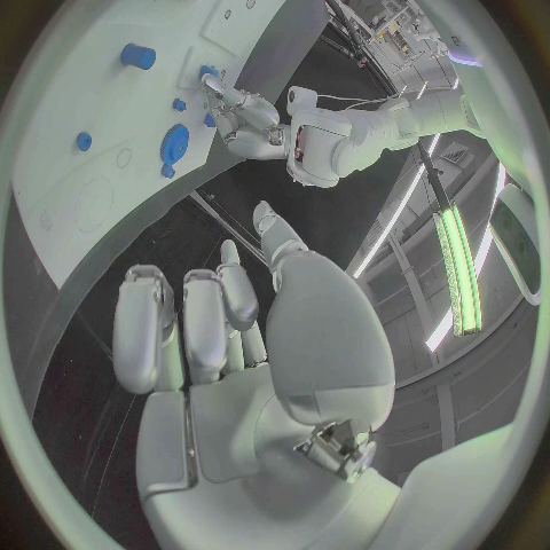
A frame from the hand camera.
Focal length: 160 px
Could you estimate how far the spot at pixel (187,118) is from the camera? approx. 19.1 cm
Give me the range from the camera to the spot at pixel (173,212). approx. 81.1 cm
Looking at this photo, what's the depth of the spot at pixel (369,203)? approx. 108.9 cm
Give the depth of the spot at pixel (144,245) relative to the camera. approx. 68.2 cm
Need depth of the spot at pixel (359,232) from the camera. approx. 117.1 cm
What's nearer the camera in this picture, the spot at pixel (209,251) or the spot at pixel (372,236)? the spot at pixel (209,251)
